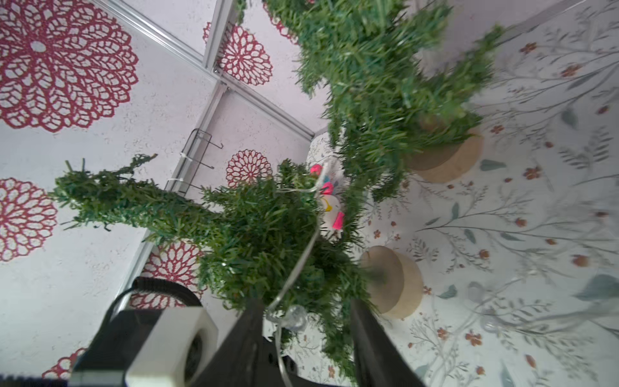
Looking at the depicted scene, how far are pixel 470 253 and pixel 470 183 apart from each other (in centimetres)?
9.8

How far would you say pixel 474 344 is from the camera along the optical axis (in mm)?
256

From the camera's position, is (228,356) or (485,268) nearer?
(228,356)

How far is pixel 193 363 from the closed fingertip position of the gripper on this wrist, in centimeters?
5.9

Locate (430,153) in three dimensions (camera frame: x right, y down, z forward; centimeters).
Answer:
(19.2, -5.2, 33.5)

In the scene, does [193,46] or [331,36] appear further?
[193,46]

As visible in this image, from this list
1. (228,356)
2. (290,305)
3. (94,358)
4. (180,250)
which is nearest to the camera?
(228,356)

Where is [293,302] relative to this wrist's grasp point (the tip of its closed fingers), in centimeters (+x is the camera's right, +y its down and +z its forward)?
(-1.1, 3.3, 7.6)

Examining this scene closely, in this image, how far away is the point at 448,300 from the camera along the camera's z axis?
0.293 meters

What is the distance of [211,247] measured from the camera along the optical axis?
19.0 cm

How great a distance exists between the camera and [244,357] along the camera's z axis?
7.0 centimetres

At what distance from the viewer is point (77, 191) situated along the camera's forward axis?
0.516 feet

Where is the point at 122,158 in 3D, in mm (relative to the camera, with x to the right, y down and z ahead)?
(-501, -78, 585)

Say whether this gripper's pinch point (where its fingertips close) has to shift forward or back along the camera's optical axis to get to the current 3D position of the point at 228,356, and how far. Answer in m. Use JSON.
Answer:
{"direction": "back", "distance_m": 0.031}

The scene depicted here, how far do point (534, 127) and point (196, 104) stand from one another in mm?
794

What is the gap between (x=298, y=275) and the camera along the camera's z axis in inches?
6.96

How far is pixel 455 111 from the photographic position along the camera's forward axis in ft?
0.662

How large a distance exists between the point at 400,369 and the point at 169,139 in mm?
757

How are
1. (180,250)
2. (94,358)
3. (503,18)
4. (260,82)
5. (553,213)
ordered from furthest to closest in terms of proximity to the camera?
(260,82) > (180,250) > (503,18) > (553,213) > (94,358)

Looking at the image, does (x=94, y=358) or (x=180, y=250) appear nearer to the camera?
(x=94, y=358)

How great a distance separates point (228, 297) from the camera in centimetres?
16.9

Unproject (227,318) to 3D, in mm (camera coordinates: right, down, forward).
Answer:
(-260, 393, 704)

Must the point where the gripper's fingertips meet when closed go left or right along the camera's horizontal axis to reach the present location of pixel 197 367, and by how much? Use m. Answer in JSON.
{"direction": "left", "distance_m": 0.052}

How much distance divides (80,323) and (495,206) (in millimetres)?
882

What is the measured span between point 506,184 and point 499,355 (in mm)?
190

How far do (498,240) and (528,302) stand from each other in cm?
6.7

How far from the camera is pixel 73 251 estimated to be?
525 mm
